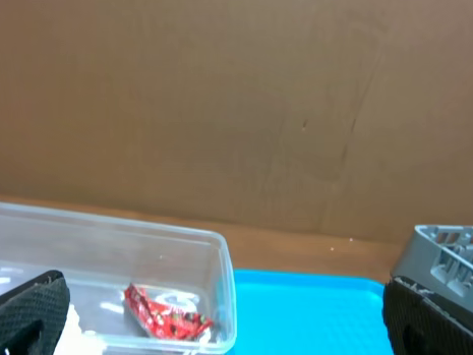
Input: What about the wrapper, within 140 mm of the jaw tips?
Output: No.
Input: Fingertips to the tub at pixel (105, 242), what's the distance?
Output: 368 mm.
